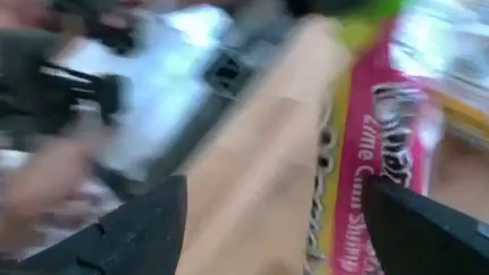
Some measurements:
Q: Where does the packet @ column 350, row 166 sit, left or right, with respect to the gripper?
A: Right
